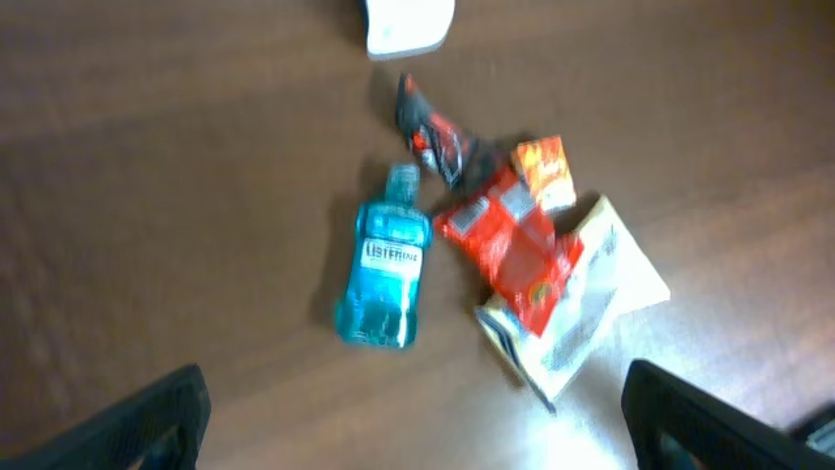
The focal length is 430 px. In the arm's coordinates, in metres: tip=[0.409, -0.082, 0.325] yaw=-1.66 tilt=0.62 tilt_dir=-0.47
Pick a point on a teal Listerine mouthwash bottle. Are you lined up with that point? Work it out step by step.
Teal Listerine mouthwash bottle: at (379, 304)
Spot straight below the gripper: (329, 308)
Gap right in the picture ~ 0.043 m
Gap up in the picture ~ 0.005 m
Picture right, in the arm's axes = (cos(yaw), sin(yaw)) = (cos(-1.66), sin(-1.66)) = (-0.089, -0.996)
Picture up, in the arm's axes = (-sin(yaw), cos(yaw)) = (0.996, -0.089)
Move = gap right * picture right + gap up * picture up = 0.043 * (-0.089, -0.996) + 0.005 * (0.996, -0.089) = (0.001, -0.043) m
New position = tip + move = (0.409, -0.082) + (0.001, -0.043) = (0.410, -0.125) m
Length of the move = sqrt(0.001**2 + (-0.043)**2) = 0.043 m
Lined up (within 0.02 m)? 0.043 >= 0.02, so no
